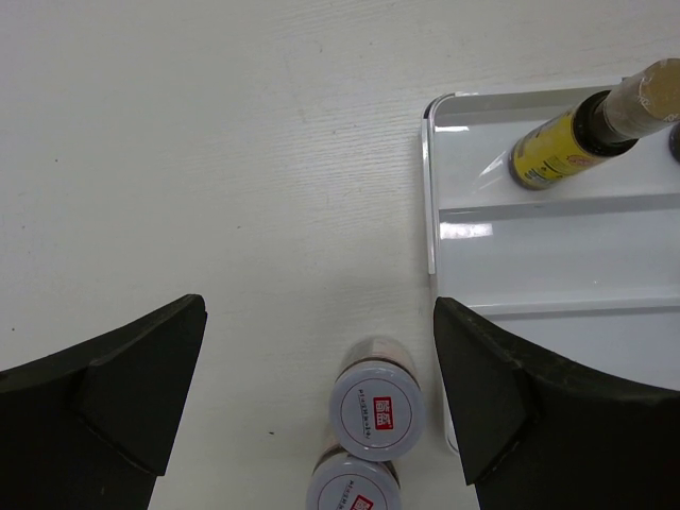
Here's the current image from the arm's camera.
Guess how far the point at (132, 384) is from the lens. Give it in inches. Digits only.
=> 3.9
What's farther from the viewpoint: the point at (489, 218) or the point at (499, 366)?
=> point at (489, 218)
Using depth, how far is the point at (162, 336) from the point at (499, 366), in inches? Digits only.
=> 3.4
